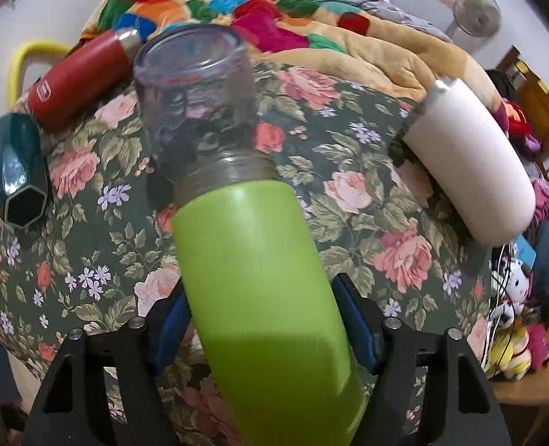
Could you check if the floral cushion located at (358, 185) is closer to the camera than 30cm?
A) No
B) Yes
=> B)
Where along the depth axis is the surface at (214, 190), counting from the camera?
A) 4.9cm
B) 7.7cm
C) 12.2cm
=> B)
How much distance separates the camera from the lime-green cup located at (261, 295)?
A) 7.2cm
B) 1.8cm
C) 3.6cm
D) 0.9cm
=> A)
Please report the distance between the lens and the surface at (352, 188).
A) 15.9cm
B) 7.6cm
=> A)
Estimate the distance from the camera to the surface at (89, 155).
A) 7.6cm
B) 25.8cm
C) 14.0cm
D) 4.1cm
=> C)
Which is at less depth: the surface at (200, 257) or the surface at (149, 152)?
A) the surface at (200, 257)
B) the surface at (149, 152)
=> A)
